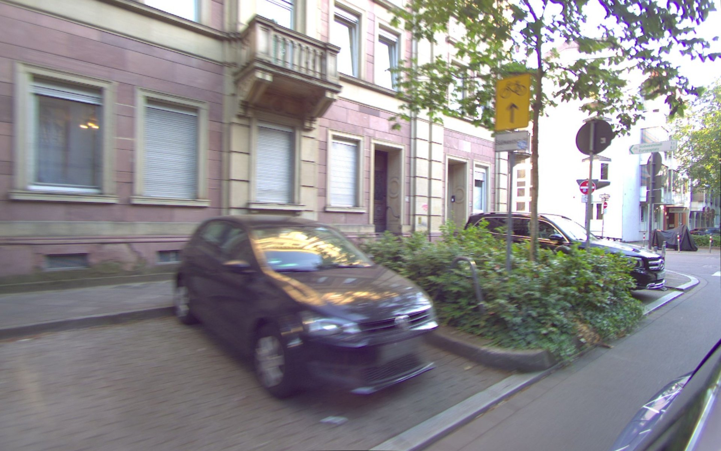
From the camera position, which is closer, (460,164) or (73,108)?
(73,108)

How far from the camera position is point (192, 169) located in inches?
312

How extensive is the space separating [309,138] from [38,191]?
5.47 metres

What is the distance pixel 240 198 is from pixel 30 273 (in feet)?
12.4

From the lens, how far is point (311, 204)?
31.2 ft

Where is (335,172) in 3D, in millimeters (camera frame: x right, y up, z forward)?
(-568, 1296, 10390)

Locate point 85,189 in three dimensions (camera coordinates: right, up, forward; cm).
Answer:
(-492, 55, 679)

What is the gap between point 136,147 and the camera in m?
7.12

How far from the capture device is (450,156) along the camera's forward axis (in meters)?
13.6

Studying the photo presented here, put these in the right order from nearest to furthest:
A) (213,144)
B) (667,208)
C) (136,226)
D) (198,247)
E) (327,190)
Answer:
(198,247) < (136,226) < (213,144) < (327,190) < (667,208)

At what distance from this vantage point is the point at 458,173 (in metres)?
14.7

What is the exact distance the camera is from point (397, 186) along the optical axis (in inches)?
477

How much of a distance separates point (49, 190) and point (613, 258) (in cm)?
967

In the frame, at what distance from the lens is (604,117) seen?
248 inches

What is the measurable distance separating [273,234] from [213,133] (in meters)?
5.12

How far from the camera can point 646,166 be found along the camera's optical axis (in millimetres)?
30001

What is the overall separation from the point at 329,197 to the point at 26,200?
20.2 feet

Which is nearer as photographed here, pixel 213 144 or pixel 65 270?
pixel 65 270

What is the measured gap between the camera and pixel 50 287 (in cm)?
620

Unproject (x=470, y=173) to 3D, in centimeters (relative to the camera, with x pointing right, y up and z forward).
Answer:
(442, 175, 1435)

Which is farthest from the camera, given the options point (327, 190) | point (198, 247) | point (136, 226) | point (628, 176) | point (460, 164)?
point (628, 176)

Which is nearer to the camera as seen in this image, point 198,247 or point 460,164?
point 198,247

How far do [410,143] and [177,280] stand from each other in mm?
8759
